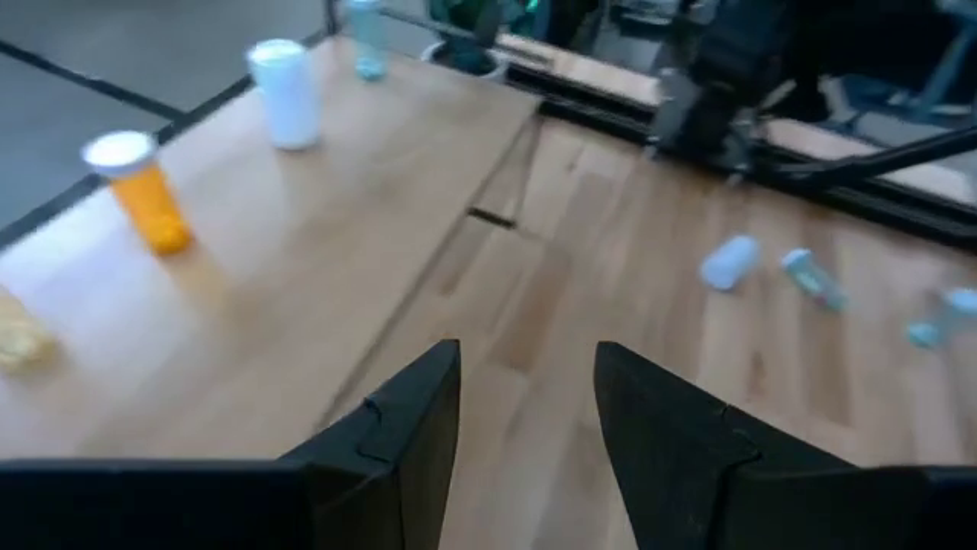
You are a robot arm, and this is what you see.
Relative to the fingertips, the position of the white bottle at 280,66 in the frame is higher.
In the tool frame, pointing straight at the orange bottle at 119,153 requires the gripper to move up.
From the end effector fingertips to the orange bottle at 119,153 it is 22.2 centimeters.
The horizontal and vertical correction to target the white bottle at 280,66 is 13.6 centimeters to the left and 7.4 centimeters up.
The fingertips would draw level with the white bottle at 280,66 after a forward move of 21.8 centimeters.
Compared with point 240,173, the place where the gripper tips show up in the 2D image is lower.
